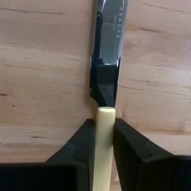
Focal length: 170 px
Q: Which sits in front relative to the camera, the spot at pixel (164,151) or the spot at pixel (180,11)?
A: The spot at pixel (164,151).
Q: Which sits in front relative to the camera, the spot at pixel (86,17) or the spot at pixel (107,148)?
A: The spot at pixel (86,17).
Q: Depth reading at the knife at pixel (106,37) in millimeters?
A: 85 millimeters.
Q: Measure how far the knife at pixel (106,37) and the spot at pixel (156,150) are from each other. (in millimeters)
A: 56 millimeters.
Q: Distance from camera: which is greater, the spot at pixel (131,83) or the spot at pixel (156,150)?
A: The spot at pixel (131,83).
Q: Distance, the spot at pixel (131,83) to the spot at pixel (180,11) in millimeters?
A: 43 millimeters.
